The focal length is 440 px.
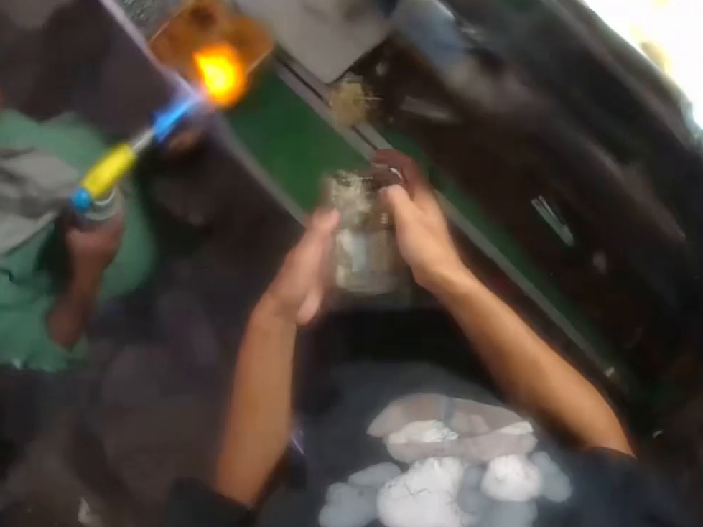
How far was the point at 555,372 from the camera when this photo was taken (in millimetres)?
391

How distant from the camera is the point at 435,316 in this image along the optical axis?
1.886 feet

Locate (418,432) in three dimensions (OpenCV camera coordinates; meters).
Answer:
(0.059, 0.158, 0.385)

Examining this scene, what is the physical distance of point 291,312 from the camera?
1.522ft

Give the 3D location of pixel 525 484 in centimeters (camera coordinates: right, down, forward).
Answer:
(12.3, 16.6, 27.7)

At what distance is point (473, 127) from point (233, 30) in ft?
1.29

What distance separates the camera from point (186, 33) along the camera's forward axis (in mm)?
637

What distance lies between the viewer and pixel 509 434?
1.085 feet

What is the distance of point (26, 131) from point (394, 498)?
0.78m

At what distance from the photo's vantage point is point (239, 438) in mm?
429

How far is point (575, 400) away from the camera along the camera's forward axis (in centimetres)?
37.9

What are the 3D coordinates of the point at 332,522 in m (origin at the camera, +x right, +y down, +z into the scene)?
(-0.016, 0.176, 0.261)

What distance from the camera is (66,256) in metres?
0.57

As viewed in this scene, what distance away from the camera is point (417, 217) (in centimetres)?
41.8
